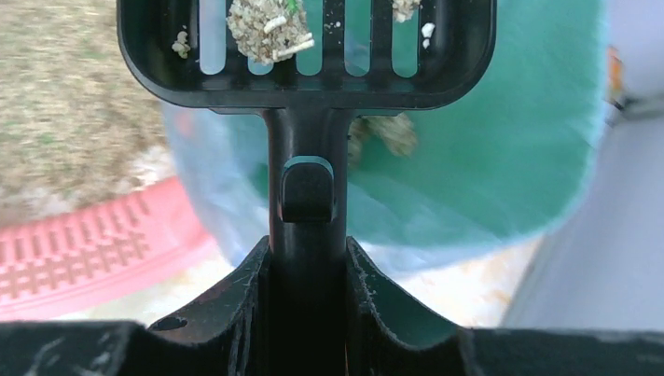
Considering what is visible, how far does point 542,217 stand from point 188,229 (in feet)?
0.833

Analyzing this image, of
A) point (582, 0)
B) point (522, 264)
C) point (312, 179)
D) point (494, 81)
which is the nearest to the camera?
point (312, 179)

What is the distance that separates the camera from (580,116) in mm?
240

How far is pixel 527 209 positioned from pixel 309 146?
174 mm

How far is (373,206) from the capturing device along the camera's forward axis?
222 mm

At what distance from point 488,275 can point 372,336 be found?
1.616ft

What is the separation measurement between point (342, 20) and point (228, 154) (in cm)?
8.0

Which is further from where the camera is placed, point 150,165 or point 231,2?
point 150,165

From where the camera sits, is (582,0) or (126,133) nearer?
(582,0)

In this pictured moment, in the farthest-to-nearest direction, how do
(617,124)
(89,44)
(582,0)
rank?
(617,124) > (89,44) > (582,0)

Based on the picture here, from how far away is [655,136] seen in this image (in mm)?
558

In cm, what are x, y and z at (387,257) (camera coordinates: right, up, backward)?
(2.7, -3.3, -19.7)

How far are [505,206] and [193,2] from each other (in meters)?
0.204

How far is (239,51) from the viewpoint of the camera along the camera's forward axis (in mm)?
121

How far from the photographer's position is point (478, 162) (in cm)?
30.5

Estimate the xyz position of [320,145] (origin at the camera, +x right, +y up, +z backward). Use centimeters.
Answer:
(-0.3, 1.2, -11.3)

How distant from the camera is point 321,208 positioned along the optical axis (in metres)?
0.112

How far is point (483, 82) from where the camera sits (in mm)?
313

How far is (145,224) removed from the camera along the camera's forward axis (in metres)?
0.328

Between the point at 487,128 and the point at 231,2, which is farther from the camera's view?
the point at 487,128

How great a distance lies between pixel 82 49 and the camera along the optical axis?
37.5 centimetres

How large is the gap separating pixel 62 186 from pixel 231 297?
1.221ft

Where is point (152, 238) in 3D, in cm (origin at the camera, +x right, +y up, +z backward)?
(-14.7, -4.1, -32.6)
